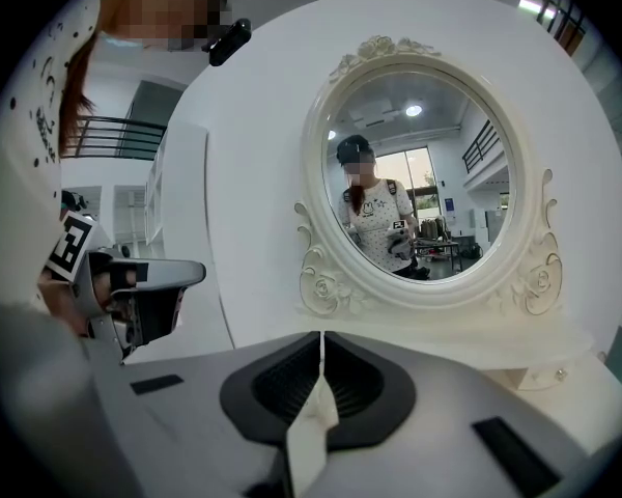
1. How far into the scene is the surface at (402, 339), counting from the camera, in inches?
It's 11.6 inches away.
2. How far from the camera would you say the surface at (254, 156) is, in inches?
Estimated at 21.7 inches.
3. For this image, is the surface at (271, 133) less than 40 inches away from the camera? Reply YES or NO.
YES
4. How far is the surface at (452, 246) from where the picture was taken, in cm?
Estimated at 26.1 centimeters.
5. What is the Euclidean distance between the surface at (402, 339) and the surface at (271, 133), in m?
Approximately 0.749 meters.
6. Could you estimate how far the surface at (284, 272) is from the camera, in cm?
Depth: 53.0 centimeters.
